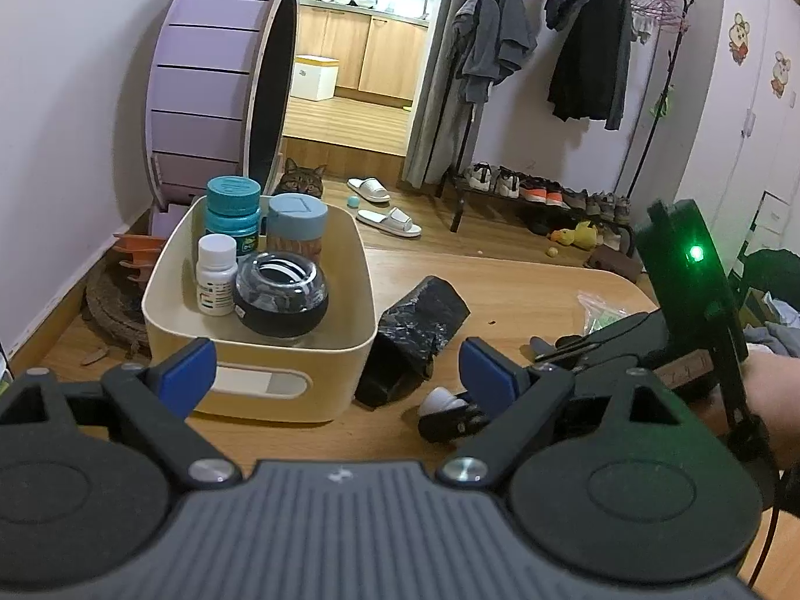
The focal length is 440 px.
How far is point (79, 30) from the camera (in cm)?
75.2
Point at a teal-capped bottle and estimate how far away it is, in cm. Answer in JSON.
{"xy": [232, 211], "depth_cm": 33.2}
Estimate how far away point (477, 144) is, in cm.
206.4
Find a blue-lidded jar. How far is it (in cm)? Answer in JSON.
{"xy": [296, 222], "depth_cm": 33.7}
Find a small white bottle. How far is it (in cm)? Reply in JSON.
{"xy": [218, 273], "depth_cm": 31.5}
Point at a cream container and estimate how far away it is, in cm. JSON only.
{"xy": [251, 374], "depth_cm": 23.8}
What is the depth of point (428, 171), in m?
2.06
